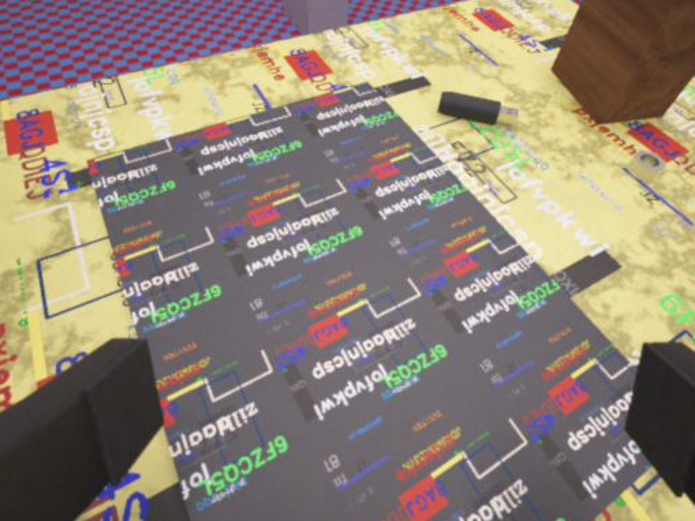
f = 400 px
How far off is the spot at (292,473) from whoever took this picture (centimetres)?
13.3

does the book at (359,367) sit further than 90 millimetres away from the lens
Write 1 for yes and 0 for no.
1

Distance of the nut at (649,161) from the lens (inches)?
8.8

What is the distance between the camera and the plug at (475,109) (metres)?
0.237

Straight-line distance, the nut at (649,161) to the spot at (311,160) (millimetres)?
196

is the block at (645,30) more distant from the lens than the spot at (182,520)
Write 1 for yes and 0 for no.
1

